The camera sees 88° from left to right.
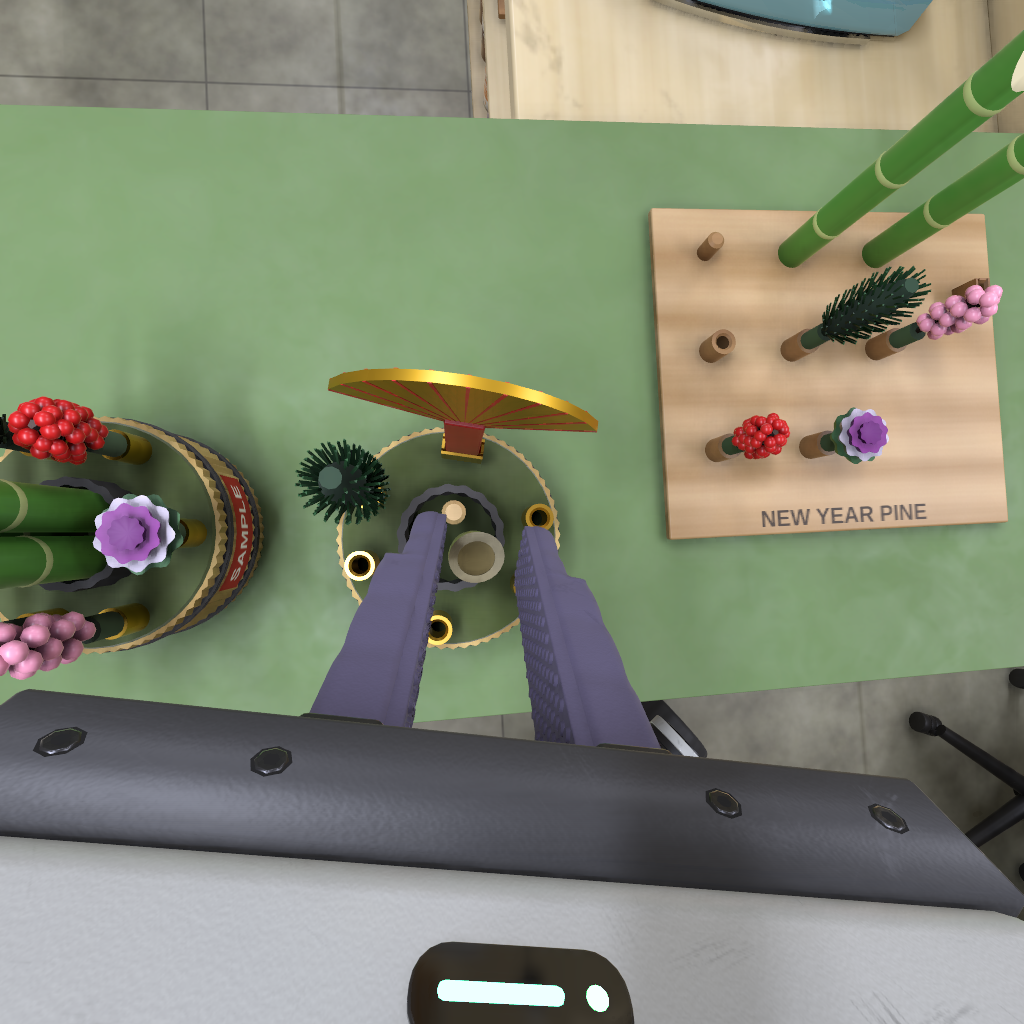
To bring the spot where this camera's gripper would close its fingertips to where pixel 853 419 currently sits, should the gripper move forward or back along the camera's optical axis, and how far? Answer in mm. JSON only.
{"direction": "forward", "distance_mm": 141}

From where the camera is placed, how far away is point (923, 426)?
0.417m

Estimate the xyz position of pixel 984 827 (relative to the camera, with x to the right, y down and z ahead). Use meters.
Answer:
(1.133, 0.757, 1.276)

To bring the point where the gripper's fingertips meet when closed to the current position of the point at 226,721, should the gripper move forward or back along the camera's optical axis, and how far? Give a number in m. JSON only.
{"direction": "back", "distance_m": 0.138}

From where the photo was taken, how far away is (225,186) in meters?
0.375

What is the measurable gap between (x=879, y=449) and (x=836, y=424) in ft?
0.105

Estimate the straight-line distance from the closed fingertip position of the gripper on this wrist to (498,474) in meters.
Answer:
0.116

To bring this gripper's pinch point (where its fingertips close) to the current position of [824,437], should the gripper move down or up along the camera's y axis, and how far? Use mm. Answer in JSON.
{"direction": "up", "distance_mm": 68}

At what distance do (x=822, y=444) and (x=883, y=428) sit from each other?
0.040m

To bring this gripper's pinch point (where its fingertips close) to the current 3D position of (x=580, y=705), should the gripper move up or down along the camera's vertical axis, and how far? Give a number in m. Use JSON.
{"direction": "down", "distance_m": 0.024}

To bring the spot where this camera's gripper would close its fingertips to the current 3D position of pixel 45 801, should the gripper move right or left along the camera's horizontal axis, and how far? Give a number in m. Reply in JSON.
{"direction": "left", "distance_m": 0.037}

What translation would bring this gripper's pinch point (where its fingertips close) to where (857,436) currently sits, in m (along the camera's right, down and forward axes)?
(0.239, -0.064, 0.142)

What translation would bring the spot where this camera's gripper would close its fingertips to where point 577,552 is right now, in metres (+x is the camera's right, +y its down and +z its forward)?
(0.060, 0.016, 0.184)

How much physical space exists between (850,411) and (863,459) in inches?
1.33

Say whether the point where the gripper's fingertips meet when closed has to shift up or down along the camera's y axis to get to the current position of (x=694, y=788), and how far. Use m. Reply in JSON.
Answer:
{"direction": "down", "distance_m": 0.024}

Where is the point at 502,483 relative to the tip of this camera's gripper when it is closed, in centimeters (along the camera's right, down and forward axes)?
(0.6, -3.1, 11.0)

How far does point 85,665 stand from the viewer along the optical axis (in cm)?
35.4

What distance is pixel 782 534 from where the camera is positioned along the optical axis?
16.12 inches

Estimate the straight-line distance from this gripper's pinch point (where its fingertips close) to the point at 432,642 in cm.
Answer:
10.5

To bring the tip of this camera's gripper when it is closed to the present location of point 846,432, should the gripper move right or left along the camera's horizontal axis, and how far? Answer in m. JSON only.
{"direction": "right", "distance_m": 0.233}
